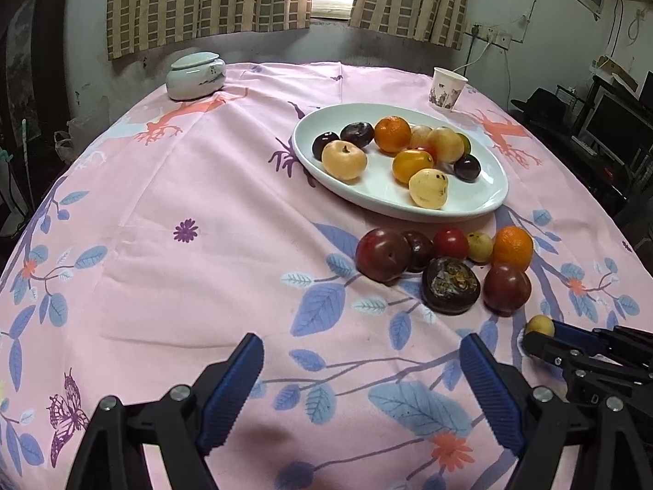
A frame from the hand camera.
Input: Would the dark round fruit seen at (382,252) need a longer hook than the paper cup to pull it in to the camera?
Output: no
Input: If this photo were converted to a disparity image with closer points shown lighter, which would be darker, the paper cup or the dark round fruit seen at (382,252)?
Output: the paper cup
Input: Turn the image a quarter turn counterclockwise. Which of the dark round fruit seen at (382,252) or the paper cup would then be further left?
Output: the paper cup
